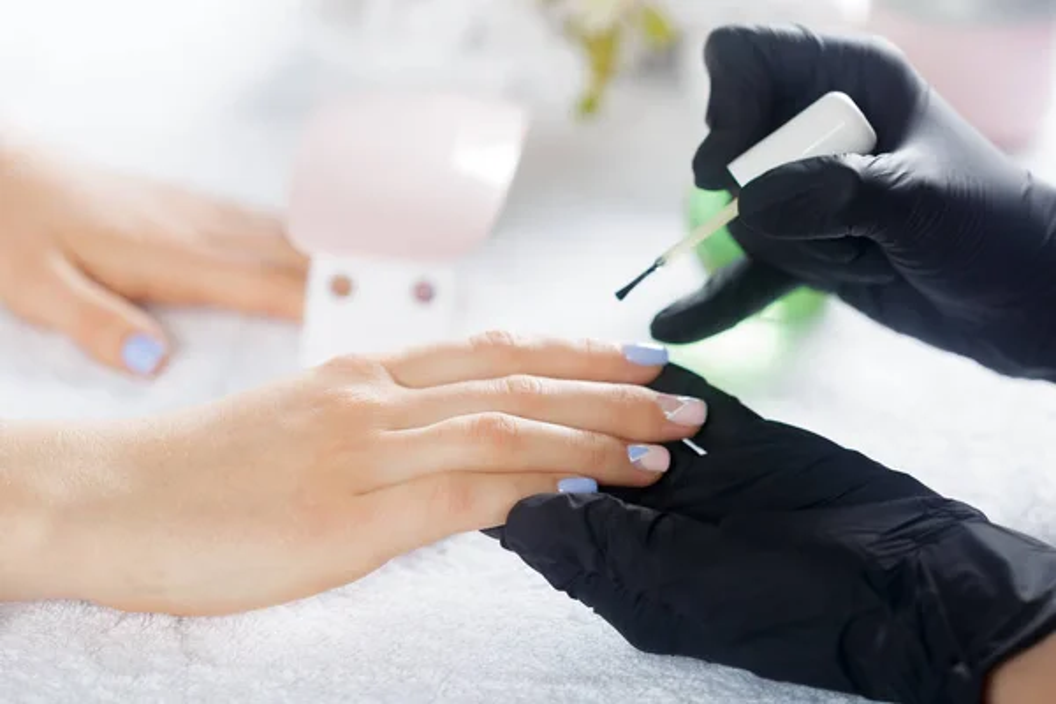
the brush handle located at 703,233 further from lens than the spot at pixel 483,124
no
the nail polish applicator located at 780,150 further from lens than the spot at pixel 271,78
no
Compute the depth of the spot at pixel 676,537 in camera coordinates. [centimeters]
Looks like 39.5 cm.
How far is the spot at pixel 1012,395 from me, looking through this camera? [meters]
It's about 0.475 m away.
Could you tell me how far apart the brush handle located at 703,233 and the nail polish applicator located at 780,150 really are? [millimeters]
Approximately 28 mm.
